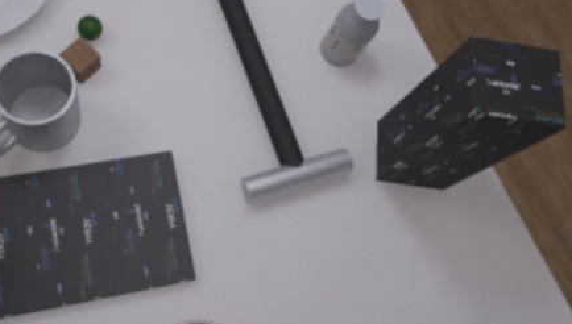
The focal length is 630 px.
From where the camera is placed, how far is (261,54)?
648mm

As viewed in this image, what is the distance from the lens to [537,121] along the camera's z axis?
0.493m

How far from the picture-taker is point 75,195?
575 mm

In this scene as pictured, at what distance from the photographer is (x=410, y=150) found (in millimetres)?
588

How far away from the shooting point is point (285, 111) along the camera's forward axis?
0.640 metres

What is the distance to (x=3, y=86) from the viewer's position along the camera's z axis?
0.544m

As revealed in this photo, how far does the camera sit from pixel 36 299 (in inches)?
21.34

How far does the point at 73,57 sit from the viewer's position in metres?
0.593
